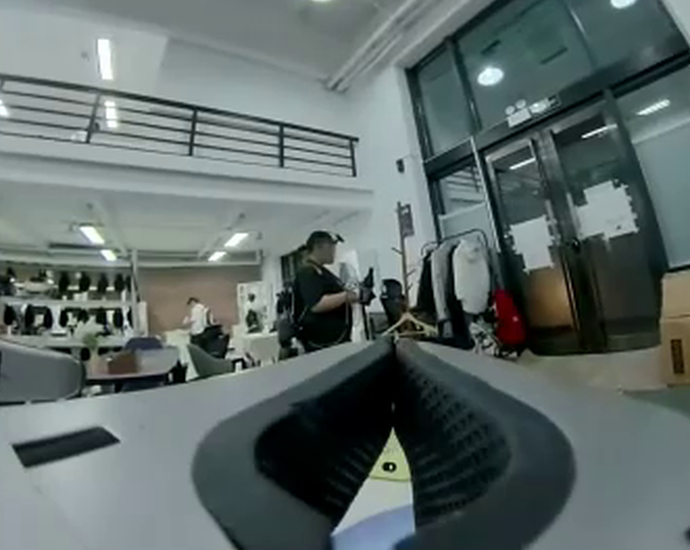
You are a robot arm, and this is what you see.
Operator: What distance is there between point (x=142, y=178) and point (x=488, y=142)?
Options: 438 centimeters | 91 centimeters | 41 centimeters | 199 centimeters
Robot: 438 centimeters
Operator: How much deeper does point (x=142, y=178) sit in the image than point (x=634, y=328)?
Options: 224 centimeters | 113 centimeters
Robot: 113 centimeters
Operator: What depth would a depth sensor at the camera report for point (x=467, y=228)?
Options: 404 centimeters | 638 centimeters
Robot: 404 centimeters
